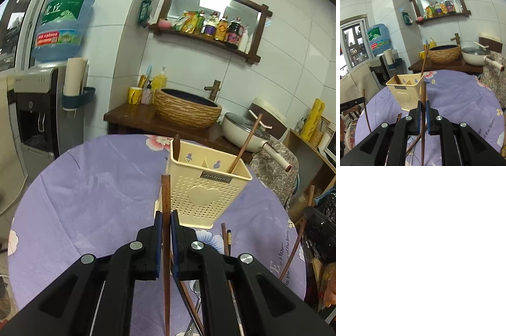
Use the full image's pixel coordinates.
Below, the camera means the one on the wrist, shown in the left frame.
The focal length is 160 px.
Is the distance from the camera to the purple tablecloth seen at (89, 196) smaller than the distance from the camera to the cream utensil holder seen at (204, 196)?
No
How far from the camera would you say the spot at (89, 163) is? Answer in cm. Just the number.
39.1
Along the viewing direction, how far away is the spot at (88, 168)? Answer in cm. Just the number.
37.5
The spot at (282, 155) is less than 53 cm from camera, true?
No
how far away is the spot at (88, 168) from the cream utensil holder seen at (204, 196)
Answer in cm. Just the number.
29.4
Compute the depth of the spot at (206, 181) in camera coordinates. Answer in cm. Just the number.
24.3
